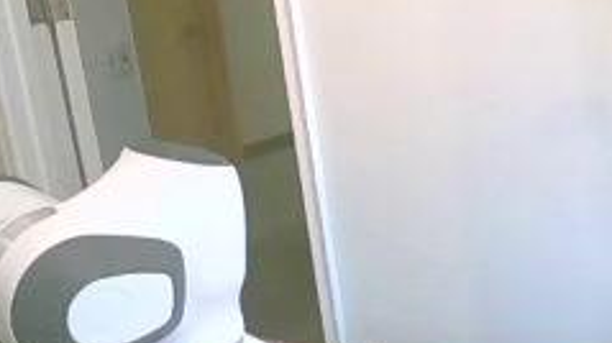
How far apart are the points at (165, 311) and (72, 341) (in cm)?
6.0
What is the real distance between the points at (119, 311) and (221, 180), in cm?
10.9
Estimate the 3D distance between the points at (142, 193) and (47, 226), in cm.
6.0
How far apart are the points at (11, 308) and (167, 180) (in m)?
0.12
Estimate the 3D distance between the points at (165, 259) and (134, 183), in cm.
5.3
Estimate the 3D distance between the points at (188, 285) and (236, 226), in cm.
5.1
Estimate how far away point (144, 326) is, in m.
0.61
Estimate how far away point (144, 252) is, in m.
0.60
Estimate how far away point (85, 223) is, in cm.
59.7
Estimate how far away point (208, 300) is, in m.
0.66
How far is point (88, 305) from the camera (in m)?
0.58
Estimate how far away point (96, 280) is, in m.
0.58
